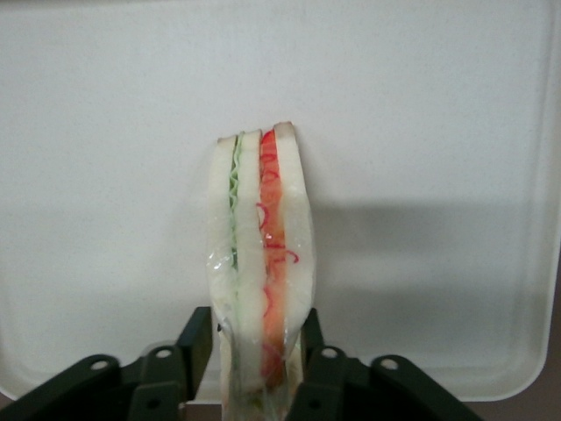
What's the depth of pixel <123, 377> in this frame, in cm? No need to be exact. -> roughly 11 centimeters
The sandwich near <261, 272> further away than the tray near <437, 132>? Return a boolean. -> false
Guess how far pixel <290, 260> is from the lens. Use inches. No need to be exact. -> roughly 6 inches
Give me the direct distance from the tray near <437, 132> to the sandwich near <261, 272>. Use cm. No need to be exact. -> roughly 14 centimeters
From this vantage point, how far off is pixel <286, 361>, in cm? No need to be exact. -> roughly 14 centimeters
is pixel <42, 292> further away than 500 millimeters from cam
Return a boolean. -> false
